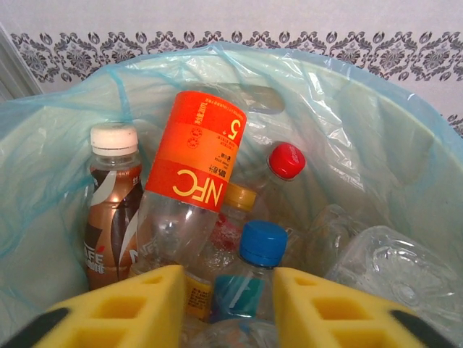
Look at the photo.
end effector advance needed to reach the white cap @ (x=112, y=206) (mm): 108
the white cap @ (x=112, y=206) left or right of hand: left
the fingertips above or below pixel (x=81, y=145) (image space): below
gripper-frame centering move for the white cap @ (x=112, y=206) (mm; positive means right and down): [-86, 40]
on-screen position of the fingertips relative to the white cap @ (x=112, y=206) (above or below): below
